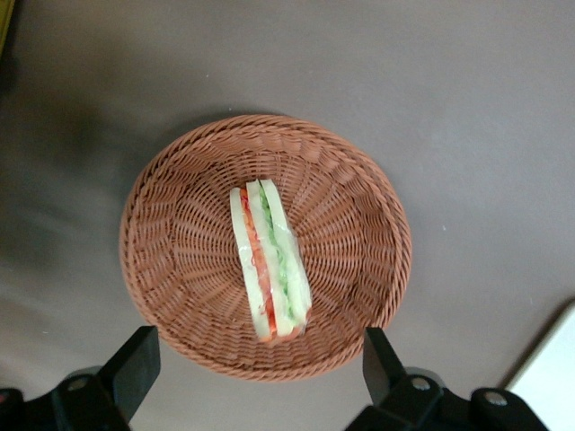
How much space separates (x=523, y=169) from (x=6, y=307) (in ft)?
2.053

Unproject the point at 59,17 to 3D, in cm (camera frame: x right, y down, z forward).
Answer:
(-21.7, -19.1, 32.7)

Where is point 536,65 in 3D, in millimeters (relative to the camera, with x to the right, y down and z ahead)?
(235, -147, 330)

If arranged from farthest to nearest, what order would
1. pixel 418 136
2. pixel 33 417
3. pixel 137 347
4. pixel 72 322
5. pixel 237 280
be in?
pixel 72 322, pixel 237 280, pixel 418 136, pixel 137 347, pixel 33 417

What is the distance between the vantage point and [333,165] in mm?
343

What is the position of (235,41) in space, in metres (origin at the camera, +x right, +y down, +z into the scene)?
(-0.052, -0.170, 0.330)

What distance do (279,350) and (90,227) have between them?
0.261 metres

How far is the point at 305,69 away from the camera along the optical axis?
336 mm

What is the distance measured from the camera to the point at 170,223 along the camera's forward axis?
1.274 ft

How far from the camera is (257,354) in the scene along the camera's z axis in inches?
15.92

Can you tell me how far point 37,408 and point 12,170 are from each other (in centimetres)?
37.5

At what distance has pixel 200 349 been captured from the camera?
1.284 ft

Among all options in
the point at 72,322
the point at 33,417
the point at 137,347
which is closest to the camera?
the point at 33,417

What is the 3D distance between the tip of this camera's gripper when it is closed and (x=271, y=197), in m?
0.190

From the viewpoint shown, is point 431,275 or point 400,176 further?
point 431,275

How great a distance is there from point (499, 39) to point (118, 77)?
0.367 m

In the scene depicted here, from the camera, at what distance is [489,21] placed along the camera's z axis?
0.319 meters

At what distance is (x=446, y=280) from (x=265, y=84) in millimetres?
298

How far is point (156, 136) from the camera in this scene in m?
0.361

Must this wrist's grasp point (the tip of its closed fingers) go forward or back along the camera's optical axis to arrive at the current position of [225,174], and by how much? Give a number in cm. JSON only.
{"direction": "forward", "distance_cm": 20.1}

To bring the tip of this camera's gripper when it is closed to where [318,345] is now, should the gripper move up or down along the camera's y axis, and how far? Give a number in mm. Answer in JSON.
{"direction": "down", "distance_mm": 90}

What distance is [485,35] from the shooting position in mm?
323

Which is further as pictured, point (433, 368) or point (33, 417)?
point (433, 368)

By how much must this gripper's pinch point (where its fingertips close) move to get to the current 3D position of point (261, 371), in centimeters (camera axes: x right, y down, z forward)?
(-2.0, 11.8, 22.7)

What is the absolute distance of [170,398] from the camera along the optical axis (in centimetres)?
48.0

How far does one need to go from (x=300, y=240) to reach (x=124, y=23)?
10.70 inches

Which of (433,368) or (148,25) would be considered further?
(433,368)
